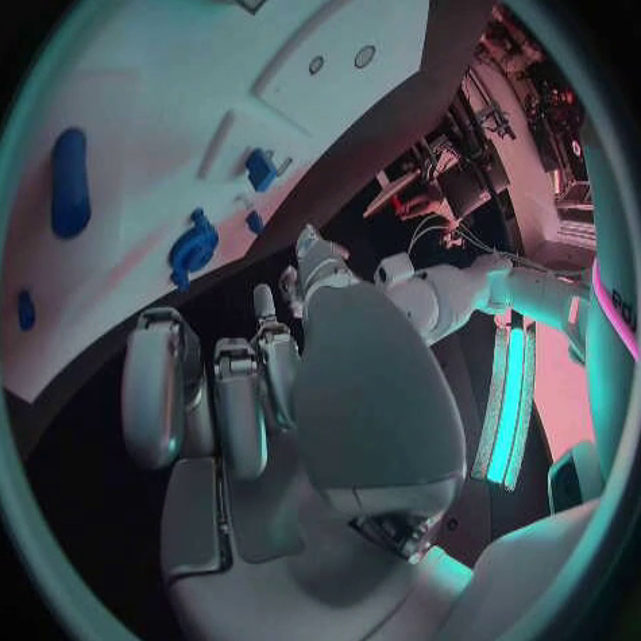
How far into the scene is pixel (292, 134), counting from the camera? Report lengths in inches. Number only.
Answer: 5.3
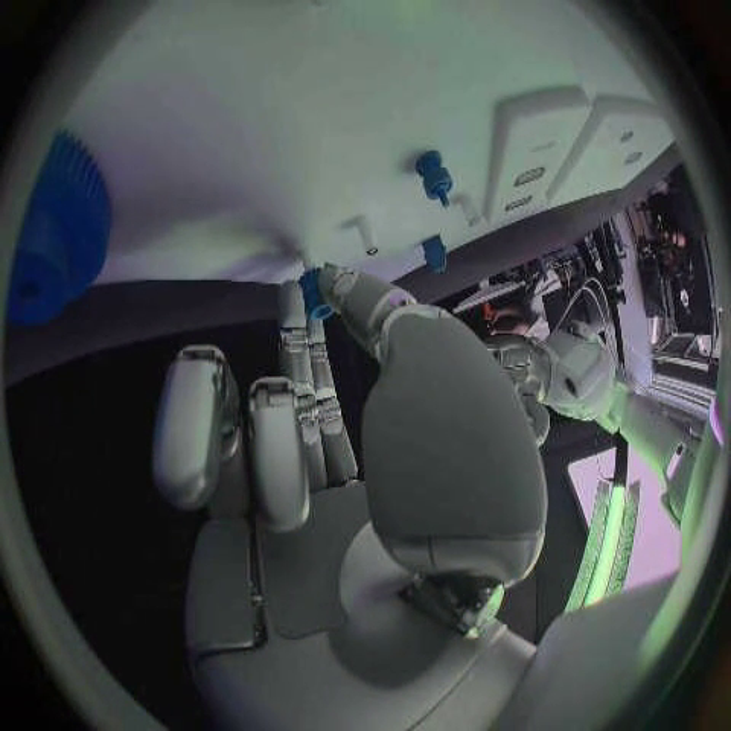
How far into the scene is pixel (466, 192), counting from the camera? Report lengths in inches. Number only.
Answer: 4.3
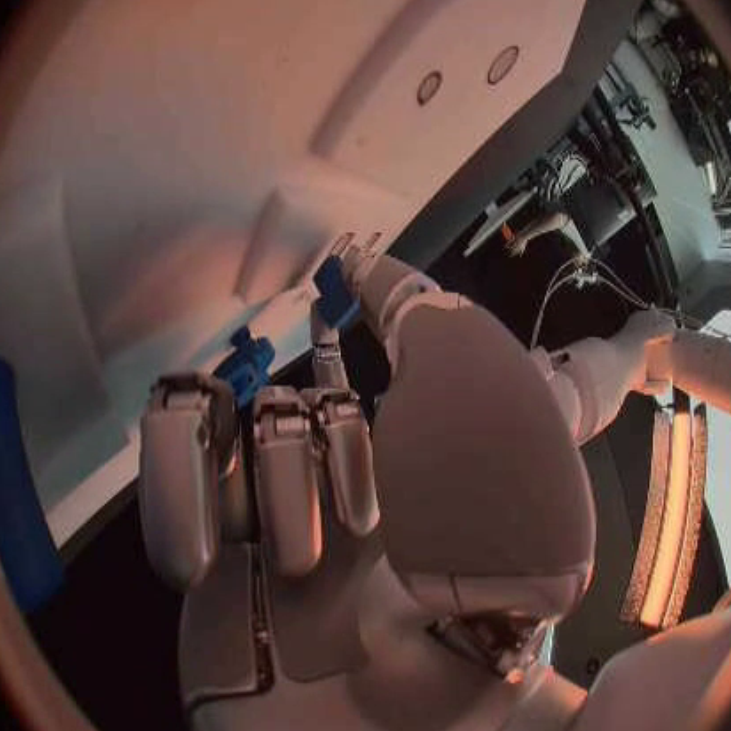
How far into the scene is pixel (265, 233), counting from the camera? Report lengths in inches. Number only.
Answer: 3.3
